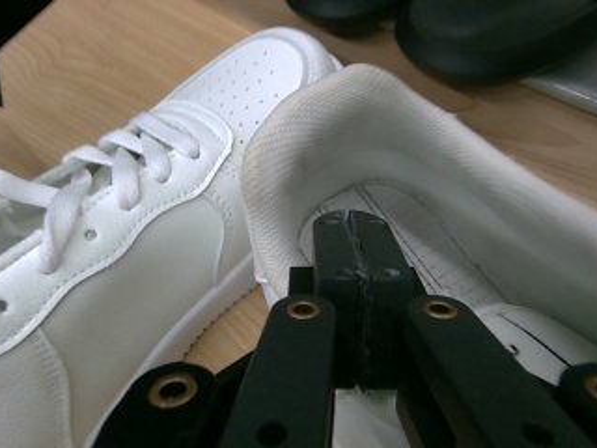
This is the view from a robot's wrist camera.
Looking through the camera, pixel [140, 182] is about 149 mm away.
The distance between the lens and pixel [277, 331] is 67 mm.
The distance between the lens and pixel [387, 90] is 105 mm.
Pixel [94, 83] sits 328 mm from the camera.
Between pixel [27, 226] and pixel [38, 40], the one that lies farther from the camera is pixel [38, 40].
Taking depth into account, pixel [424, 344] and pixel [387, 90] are 68 mm apart.
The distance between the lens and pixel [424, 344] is 63 mm.
